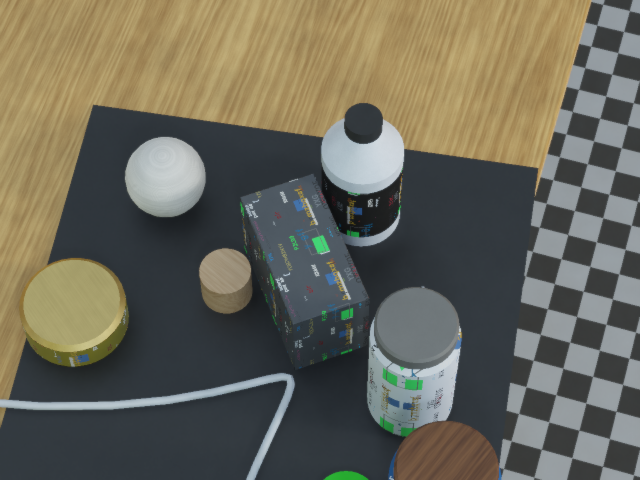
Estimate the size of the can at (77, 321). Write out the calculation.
Actual size ≈ 8.8 cm
Endpoints: (57, 261), (91, 363)
Size in pixels = √((91 - 57)² + (363 - 261)²) = 108 px
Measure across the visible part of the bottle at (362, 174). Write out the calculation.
Actual size ≈ 6.5 cm
Endpoints: (321, 174), (402, 174)
Size in pixels = 402 - 321 = 81 px
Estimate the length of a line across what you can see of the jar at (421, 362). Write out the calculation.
Actual size ≈ 6.6 cm
Endpoints: (369, 358), (457, 365)
Size in pixels = √((457 - 369)² + (365 - 358)²) = 88 px
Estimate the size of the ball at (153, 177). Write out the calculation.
Actual size ≈ 6.6 cm
Endpoints: (125, 177), (205, 177)
Size in pixels = 205 - 125 = 80 px
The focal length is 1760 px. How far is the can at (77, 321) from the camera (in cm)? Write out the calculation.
Depth = focal length · actual size / size in pixels = 1760 · 8.8 / 108 = 143.4 cm
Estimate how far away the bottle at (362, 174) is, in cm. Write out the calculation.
Depth = focal length · actual size / size in pixels = 1760 · 6.5 / 81 = 141.2 cm
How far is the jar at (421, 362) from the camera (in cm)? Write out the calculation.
Depth = focal length · actual size / size in pixels = 1760 · 6.6 / 88 = 132.0 cm
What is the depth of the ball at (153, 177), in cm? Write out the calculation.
Depth = focal length · actual size / size in pixels = 1760 · 6.6 / 80 = 145.2 cm
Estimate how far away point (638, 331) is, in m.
2.40
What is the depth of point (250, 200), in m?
1.39
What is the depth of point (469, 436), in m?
1.24
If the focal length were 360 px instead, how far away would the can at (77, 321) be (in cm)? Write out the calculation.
Depth = focal length · actual size / size in pixels = 360 · 8.8 / 108 = 29.3 cm
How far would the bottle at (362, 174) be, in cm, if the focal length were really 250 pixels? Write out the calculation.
Depth = focal length · actual size / size in pixels = 250 · 6.5 / 81 = 20.1 cm
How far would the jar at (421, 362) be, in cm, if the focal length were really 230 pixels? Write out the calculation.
Depth = focal length · actual size / size in pixels = 230 · 6.6 / 88 = 17.2 cm
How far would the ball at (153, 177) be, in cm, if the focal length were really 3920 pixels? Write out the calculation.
Depth = focal length · actual size / size in pixels = 3920 · 6.6 / 80 = 323.4 cm
